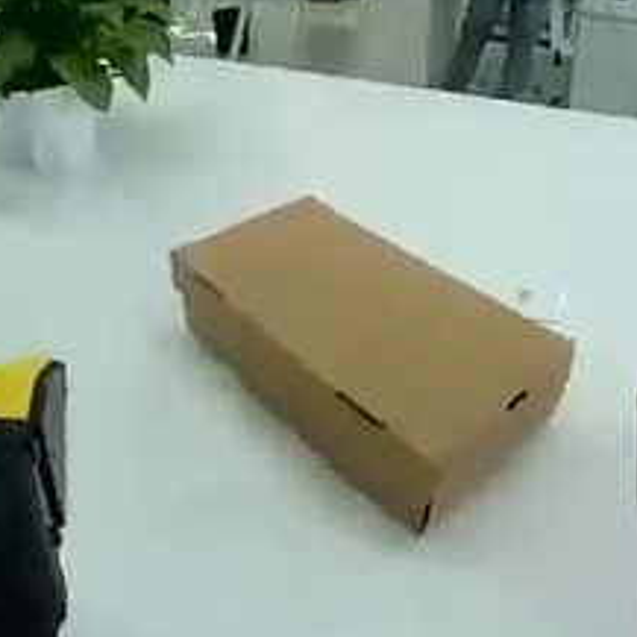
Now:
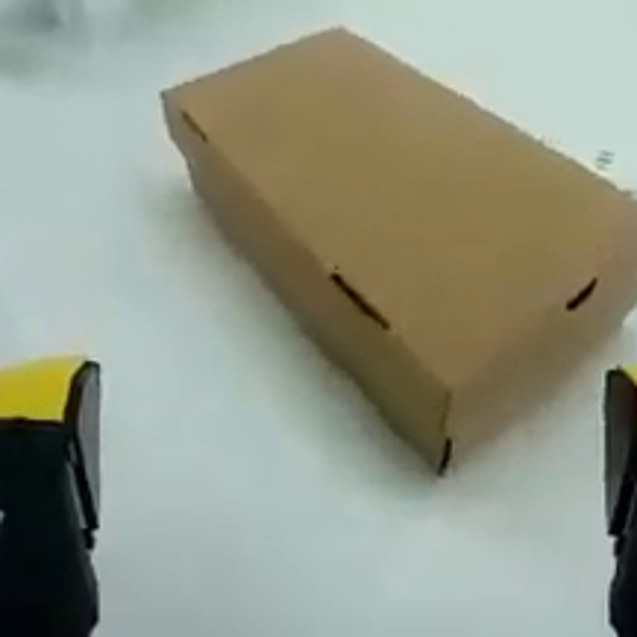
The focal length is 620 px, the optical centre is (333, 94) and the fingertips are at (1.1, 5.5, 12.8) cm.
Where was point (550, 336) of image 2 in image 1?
[496, 428]
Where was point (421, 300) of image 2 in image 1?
[405, 405]
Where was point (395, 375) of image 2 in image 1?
[381, 465]
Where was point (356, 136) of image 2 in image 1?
[338, 291]
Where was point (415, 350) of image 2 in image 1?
[405, 439]
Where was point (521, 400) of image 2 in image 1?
[477, 476]
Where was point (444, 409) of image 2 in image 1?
[428, 480]
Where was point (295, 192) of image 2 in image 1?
[299, 337]
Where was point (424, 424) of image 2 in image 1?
[405, 497]
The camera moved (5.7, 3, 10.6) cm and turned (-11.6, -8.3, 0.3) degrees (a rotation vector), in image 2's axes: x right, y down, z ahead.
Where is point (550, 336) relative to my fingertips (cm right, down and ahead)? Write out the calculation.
In image 1: (496, 428)
Lens distortion: too large to triangulate
Depth ≈ 24.9 cm
Right of the camera ≈ 9.6 cm
Down from the camera ≈ 10.8 cm
From the fingertips = (right, down, depth) - fingertips = (9.6, 10.8, 24.9) - (1.1, 5.5, 12.8) = (8.5, 5.3, 12.1) cm
Is that point where the fingertips would close? no
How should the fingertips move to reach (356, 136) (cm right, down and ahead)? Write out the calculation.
In image 1: (338, 291)
Lens distortion: small
Without the rotation = (338, 291) rotated by (11.6, 8.3, -0.3) degrees = (427, 160)
Parallax in x = 427 - 356 = 71 px
Pixels from centre = 427 - 333 = 94 px
Depth = (focal length × move right - pixels from centre × move ahead) / parallax = (620 × 5.7 - 94 × 10.6) / 71 = (3534 - 996.4) / 71 = 2537.6 / 71 = 35.7 cm
Right of the camera = (x - centre x) × depth / focal length = (356 - 333) × 35.7 / 620 = 1.3 cm
Down from the camera = (y - centre y) × depth / focal length = (136 - 94) × 35.7 / 620 = 2.4 cm
From the fingertips = (right, down, depth) - fingertips = (1.3, 2.4, 35.7) - (1.1, 5.5, 12.8) = (0.2, -3.1, 22.9) cm
Is that point where the fingertips would close? no
